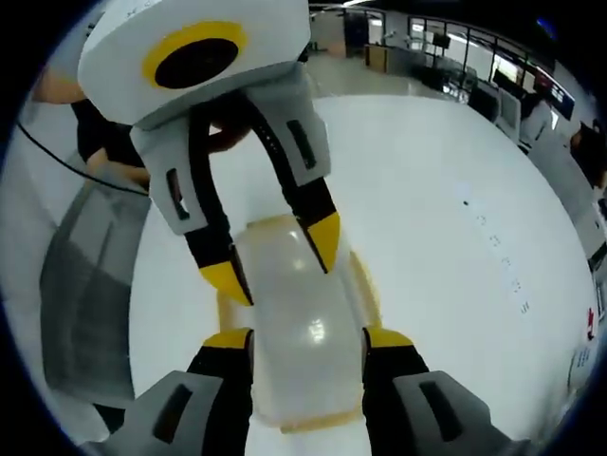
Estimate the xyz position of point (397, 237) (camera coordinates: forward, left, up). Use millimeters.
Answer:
(244, -119, -6)

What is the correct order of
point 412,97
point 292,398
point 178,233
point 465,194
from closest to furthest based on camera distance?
point 178,233
point 292,398
point 465,194
point 412,97

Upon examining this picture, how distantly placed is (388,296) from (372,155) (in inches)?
10.18

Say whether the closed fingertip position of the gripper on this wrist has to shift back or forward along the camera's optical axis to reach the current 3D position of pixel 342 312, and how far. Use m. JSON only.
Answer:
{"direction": "forward", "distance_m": 0.075}

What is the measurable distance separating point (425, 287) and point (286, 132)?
0.221 metres

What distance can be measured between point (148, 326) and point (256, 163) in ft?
1.106

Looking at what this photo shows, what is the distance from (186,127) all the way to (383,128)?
448 millimetres

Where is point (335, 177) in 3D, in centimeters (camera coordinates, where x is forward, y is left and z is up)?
(31.5, -4.6, 9.1)

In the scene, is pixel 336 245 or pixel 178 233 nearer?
pixel 178 233

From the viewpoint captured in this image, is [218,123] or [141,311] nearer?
[218,123]

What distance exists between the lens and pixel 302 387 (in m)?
0.161

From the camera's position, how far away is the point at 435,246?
0.231 m

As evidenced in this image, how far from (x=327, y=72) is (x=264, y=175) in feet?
14.196

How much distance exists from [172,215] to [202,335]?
0.180m

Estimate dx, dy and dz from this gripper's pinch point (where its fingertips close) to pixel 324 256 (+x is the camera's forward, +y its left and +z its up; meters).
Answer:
(0.004, -0.001, 0.041)

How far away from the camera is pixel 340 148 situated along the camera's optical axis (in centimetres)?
35.9

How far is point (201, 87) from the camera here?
54mm

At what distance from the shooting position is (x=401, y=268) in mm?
221

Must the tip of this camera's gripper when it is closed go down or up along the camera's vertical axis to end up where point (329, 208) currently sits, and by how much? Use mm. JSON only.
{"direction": "up", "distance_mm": 70}

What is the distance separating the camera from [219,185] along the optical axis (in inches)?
13.23

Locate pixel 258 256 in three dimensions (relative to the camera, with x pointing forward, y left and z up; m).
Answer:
(0.249, 0.061, -0.030)

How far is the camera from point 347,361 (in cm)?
17.3

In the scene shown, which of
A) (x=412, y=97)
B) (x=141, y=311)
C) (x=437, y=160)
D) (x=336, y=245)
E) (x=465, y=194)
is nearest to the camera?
(x=336, y=245)

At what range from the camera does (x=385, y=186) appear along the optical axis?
0.969 feet

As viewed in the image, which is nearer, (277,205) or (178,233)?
(178,233)

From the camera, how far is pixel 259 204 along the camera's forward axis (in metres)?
0.298

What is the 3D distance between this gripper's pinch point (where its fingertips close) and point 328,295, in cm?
8.9
